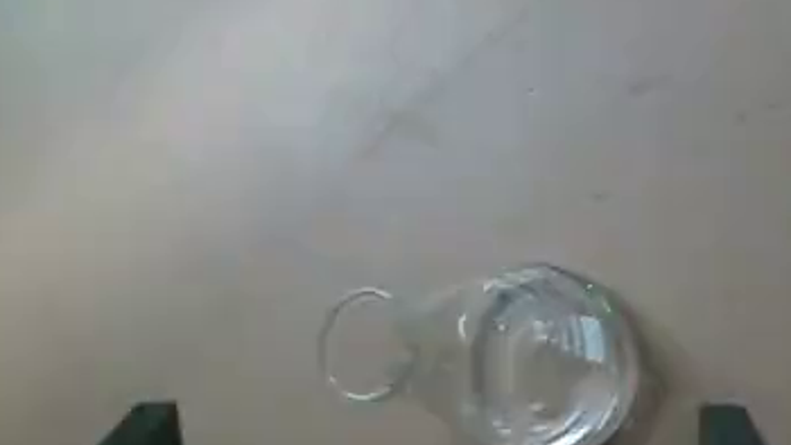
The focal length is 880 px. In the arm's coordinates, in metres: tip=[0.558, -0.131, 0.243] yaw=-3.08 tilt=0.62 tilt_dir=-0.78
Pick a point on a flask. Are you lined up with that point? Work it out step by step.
Flask: at (529, 367)
Spot straight below the gripper: (728, 408)
Offset right in the picture ≈ -0.087 m
Offset up in the picture ≈ 0.018 m
Picture right, in the arm's axes = (cos(yaw), sin(yaw)) = (cos(-3.08), sin(-3.08)) = (-0.998, -0.062)
Picture up, in the arm's axes = (-sin(yaw), cos(yaw)) = (0.062, -0.998)
Move = offset right × picture right + offset up × picture up = -0.087 × (-0.998, -0.062) + 0.018 × (0.062, -0.998) = (0.088, -0.013) m
New position = tip + move = (0.558, -0.131) + (0.088, -0.013) = (0.646, -0.144) m
Distance to move = √(0.088² + (-0.013)²) = 0.089 m
Lined up (within 0.02 m)? 0.089 ≥ 0.02, so no
